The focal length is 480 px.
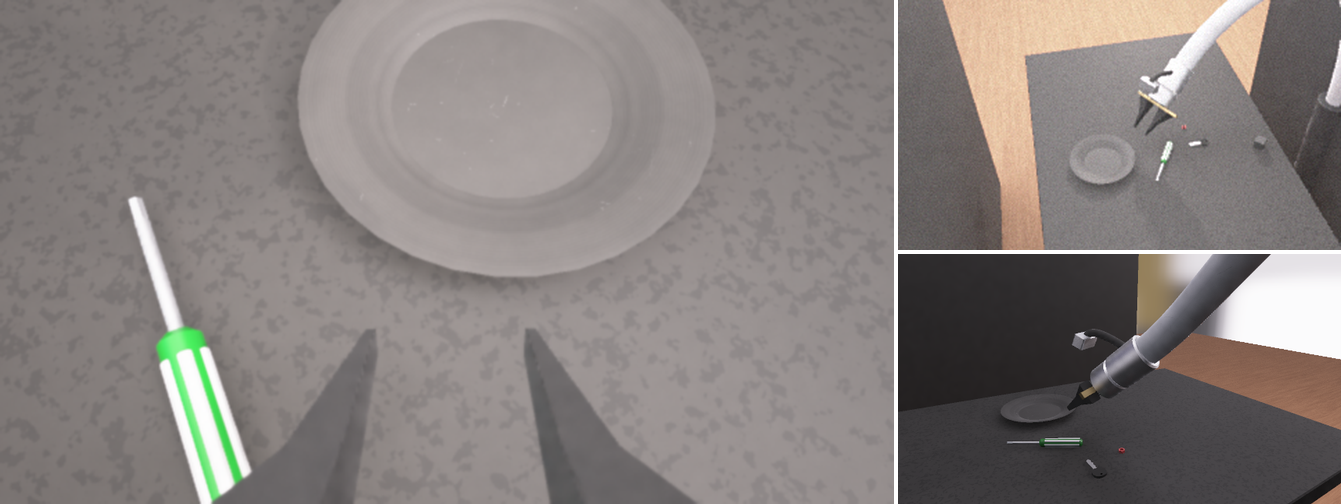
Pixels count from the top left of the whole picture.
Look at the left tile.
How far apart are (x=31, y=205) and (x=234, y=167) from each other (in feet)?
0.257

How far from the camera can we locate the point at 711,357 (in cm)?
16.4

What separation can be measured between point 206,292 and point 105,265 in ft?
0.135

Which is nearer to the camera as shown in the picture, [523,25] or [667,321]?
[667,321]

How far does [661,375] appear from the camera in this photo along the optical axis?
16.2cm

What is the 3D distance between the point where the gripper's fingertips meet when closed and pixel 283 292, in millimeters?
82

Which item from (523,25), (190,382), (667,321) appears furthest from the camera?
(523,25)

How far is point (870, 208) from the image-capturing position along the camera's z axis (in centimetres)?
18.5

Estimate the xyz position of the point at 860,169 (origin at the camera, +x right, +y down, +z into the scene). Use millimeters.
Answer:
(166, -33, 192)

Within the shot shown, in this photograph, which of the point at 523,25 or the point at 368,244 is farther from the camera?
the point at 523,25

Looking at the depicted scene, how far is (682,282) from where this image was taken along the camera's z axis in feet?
0.572

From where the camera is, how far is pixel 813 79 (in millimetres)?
209

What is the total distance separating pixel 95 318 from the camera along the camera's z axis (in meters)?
0.170

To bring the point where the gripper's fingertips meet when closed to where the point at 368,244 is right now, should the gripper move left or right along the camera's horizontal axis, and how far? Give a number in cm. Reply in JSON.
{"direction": "left", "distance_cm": 3.1}

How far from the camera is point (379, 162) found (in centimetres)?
18.2

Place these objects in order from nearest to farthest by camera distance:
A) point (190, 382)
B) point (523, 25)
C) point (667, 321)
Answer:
point (190, 382)
point (667, 321)
point (523, 25)

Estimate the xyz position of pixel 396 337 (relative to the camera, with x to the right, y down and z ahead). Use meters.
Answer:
(-0.018, 0.030, 0.167)

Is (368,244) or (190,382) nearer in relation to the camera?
(190,382)

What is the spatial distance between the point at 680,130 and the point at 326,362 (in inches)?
6.17

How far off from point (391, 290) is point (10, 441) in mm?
132

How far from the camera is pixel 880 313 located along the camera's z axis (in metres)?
0.170

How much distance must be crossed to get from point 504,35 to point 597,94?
0.050m

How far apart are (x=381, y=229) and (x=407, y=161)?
0.119 feet

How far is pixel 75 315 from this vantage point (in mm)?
170

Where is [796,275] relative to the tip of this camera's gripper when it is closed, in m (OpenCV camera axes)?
(0.127, -0.013, 0.056)

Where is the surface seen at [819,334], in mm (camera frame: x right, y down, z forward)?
(130, 29, 167)
